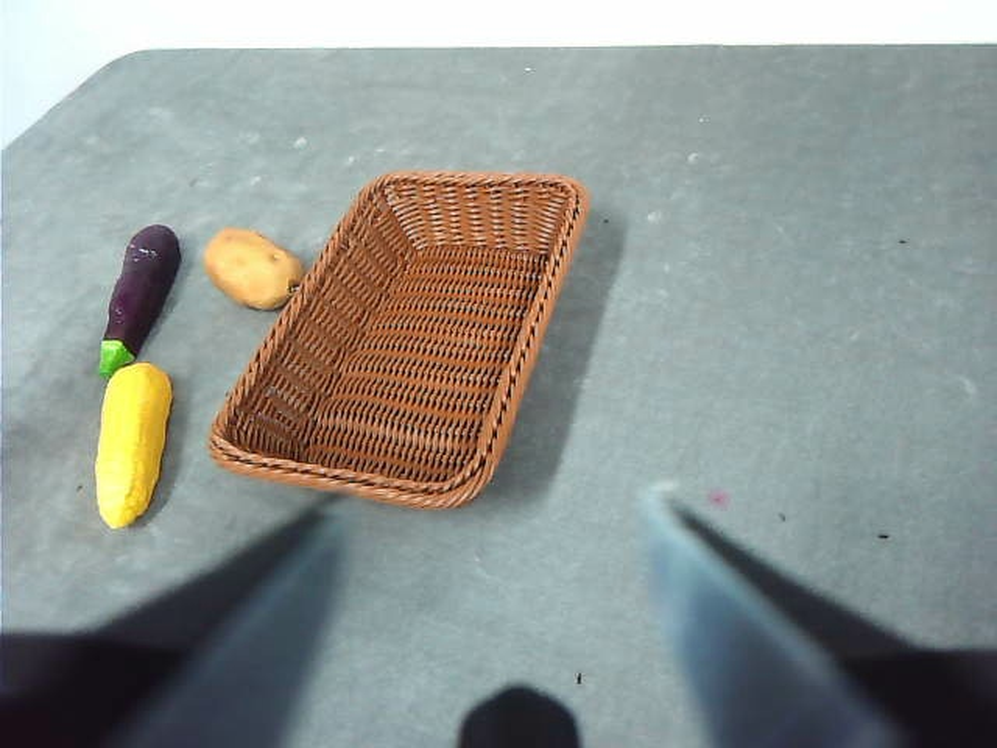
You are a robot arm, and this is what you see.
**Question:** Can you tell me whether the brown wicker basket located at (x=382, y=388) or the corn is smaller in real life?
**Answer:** the corn

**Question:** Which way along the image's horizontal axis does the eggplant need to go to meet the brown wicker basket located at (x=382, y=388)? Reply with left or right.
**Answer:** right

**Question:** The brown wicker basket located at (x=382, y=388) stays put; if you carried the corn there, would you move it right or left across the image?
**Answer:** right

